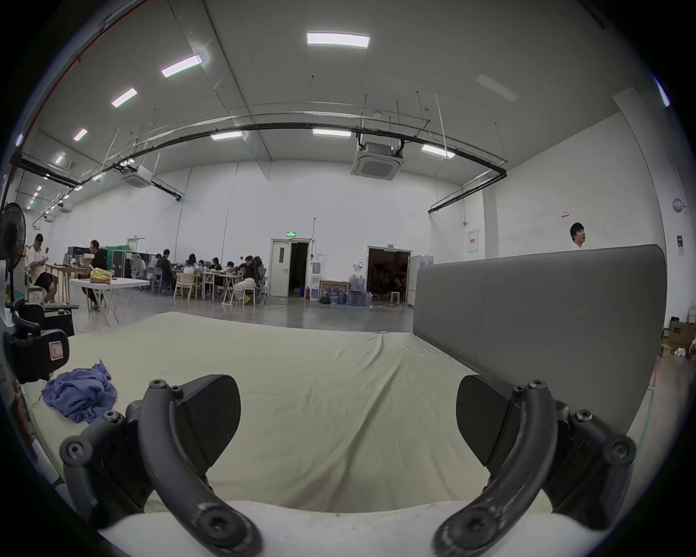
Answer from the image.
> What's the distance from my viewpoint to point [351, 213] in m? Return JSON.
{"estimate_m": 7.38}
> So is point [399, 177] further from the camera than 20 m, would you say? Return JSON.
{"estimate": false}
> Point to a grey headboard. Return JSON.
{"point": [528, 320]}
